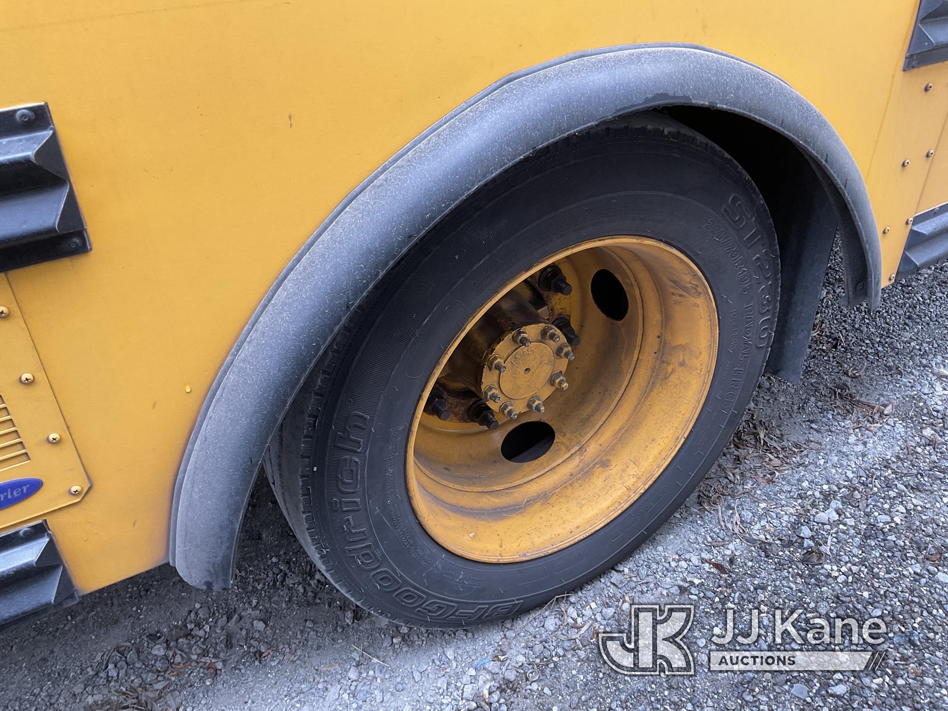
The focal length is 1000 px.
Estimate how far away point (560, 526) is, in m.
1.98
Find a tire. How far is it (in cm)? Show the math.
Pixel: (436, 302)
Endpoints: (318, 564), (724, 154)
Apparent span = √((724 − 318)² + (564 − 154)²) = 577 px
Actual span ≈ 95.5 cm
Distance = focal length × actual span / apparent span = 1000 × 95.5 / 577 = 165.5 cm
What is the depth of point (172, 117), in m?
1.28
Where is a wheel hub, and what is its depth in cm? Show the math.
Pixel: (524, 369)
Endpoints: (491, 408), (559, 330)
Apparent span = √((559 − 491)² + (408 − 330)²) = 103 px
Actual span ≈ 20.3 cm
Distance = focal length × actual span / apparent span = 1000 × 20.3 / 103 = 197.1 cm
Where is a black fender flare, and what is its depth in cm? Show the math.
Pixel: (431, 198)
Endpoints: (175, 482), (755, 67)
Apparent span = √((755 − 175)² + (482 − 67)²) = 713 px
Actual span ≈ 102.9 cm
Distance = focal length × actual span / apparent span = 1000 × 102.9 / 713 = 144.3 cm
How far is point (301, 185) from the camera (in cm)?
137.5
